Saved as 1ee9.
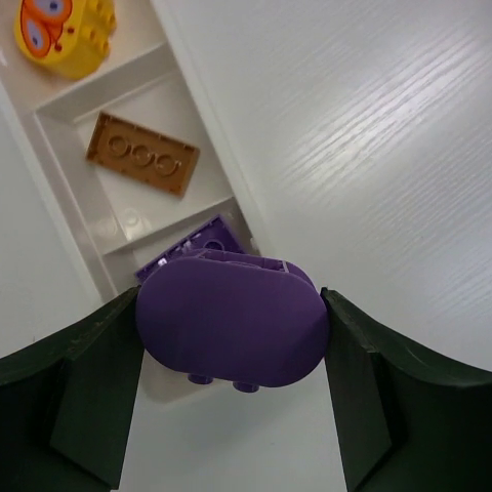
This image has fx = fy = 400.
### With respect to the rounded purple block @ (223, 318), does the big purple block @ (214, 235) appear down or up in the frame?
Up

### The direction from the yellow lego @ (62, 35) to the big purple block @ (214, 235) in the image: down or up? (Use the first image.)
Down

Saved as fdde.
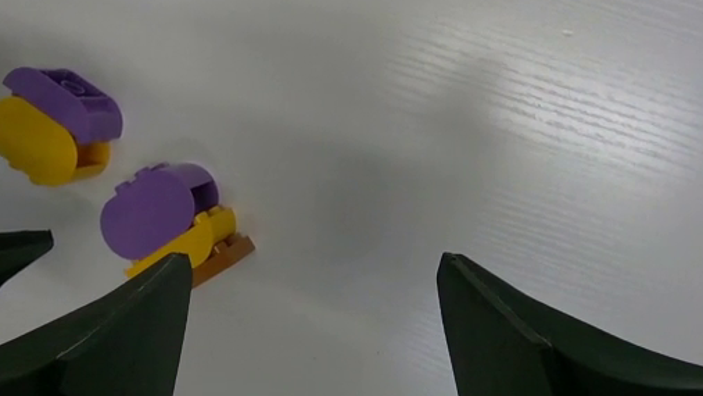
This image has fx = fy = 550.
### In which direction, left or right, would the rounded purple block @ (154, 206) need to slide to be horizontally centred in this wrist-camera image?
Right

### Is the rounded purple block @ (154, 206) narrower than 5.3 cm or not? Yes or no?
Yes

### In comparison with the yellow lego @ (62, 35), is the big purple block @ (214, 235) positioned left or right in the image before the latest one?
Right

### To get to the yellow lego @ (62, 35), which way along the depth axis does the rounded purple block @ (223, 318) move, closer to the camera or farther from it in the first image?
Farther

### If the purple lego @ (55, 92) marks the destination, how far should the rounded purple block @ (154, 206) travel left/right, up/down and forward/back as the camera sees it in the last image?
Left by 5.7 cm, up by 6.3 cm, forward by 0.6 cm

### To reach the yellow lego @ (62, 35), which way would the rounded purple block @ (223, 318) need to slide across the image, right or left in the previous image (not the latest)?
Left

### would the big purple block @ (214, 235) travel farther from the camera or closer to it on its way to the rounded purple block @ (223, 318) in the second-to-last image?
Closer

